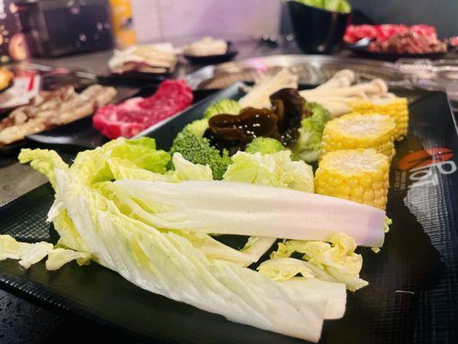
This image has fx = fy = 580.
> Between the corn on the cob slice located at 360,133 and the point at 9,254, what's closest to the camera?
point at 9,254
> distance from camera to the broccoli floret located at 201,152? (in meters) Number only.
0.43
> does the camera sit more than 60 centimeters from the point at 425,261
no
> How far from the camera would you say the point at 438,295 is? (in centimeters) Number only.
32
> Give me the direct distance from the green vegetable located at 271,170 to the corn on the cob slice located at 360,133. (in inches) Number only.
4
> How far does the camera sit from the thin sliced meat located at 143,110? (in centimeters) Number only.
57
